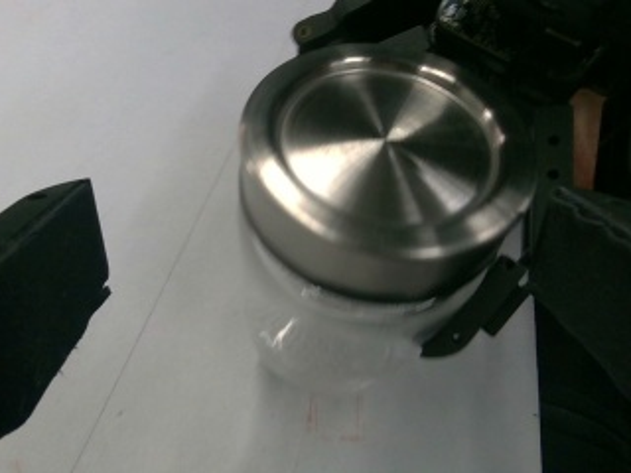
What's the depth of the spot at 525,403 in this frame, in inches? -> 9 inches
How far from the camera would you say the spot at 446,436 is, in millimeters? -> 204 millimeters
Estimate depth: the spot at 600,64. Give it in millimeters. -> 134 millimeters
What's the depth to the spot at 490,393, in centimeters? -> 22 centimeters
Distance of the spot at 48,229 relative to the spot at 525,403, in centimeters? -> 23 centimeters
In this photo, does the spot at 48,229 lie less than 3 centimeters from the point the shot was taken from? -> No
